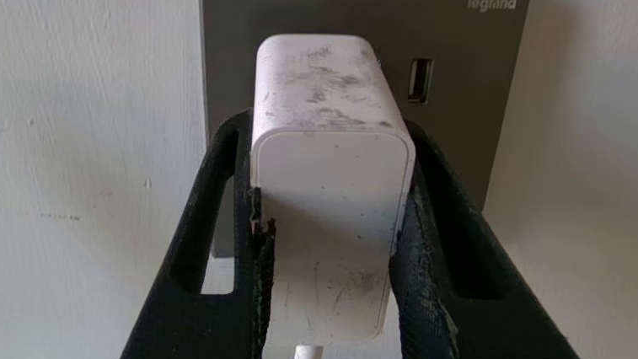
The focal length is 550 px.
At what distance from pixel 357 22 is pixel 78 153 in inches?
3.79

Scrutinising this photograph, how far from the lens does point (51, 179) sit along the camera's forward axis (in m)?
0.173

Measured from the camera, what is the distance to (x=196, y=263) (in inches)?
3.48

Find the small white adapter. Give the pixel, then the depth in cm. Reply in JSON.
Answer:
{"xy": [331, 182], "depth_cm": 10.4}

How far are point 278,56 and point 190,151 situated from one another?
6.0 centimetres

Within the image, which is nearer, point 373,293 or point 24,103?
point 373,293

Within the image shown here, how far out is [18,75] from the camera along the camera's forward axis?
0.158 meters

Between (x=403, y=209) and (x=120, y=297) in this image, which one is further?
(x=120, y=297)

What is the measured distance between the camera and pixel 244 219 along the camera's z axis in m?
0.098

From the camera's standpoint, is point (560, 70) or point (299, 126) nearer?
point (299, 126)

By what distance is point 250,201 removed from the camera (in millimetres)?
102

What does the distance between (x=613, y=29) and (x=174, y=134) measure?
0.446 ft

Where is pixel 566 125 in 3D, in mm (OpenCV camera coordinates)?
(78, -17, 179)

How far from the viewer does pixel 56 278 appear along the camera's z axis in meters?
0.191

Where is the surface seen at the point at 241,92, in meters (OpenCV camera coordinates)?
(-0.023, -0.025, 0.158)

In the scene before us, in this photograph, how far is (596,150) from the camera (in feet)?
0.605

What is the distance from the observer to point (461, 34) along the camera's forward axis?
156 millimetres
